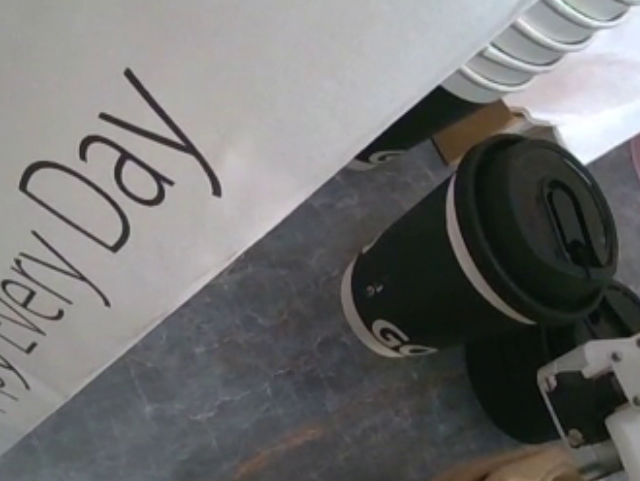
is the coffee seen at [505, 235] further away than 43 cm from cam no
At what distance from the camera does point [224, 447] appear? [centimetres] Depth: 33.5 cm.
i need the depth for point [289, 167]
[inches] Roughly 4.0 in from the viewpoint.
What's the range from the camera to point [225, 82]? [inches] I'd estimate 3.7 in.
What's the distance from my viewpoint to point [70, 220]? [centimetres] 12.8 cm, roughly.
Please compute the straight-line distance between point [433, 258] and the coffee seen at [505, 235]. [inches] I get 1.4 in.
